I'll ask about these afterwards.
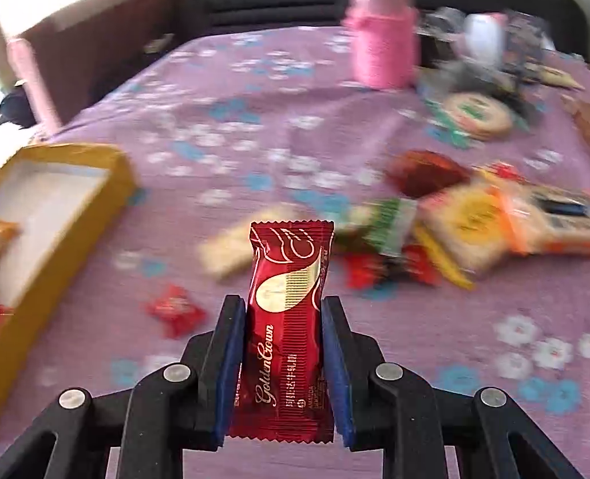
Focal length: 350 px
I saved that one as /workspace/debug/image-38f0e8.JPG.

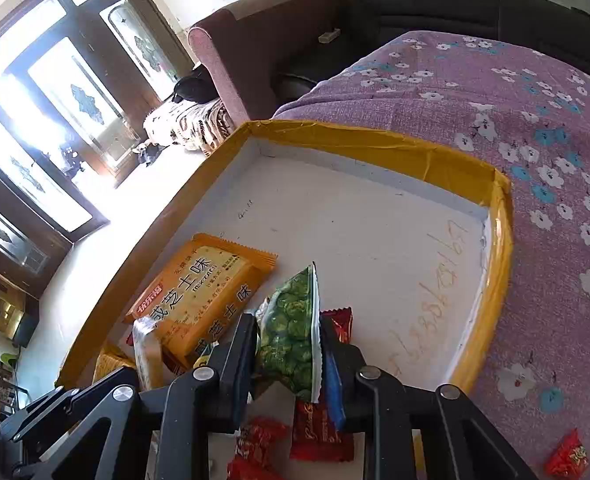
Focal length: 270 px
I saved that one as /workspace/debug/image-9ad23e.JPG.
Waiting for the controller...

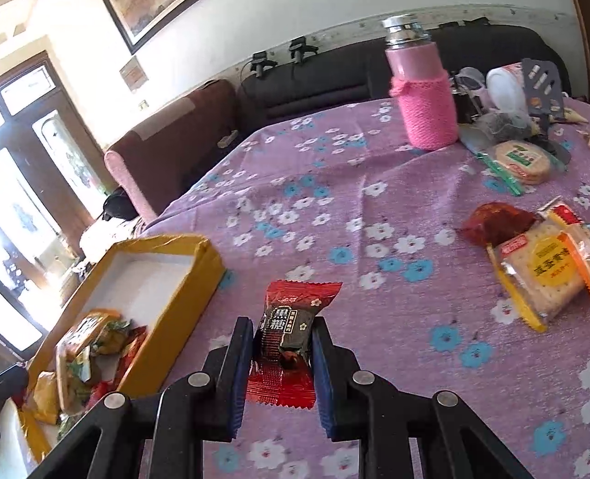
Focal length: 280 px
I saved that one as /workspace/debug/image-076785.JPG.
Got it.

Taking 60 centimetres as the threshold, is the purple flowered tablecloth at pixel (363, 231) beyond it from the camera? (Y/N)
N
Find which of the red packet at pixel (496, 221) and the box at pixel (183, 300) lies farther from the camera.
box
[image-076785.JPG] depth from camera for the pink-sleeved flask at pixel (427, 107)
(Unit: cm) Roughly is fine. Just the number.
30
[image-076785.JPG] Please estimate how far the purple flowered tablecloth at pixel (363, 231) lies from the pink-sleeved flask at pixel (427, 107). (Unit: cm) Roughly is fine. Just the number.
19
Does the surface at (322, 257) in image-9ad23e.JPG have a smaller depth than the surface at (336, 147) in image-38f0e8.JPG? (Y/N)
Y
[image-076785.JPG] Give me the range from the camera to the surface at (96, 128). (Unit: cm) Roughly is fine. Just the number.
258
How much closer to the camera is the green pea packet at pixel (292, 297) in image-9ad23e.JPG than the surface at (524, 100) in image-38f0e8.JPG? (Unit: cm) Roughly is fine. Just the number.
25
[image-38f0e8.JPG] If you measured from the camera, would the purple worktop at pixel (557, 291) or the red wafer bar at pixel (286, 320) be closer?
red wafer bar
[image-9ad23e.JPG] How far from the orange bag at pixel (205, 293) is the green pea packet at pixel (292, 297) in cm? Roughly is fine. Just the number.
7
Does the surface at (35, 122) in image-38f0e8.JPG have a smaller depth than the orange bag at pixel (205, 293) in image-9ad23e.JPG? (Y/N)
N
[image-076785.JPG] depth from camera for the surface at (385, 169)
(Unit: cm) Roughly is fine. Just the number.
33
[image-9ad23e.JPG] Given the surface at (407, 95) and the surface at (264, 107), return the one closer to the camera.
surface at (407, 95)
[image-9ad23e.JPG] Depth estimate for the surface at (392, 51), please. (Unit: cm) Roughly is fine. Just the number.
35
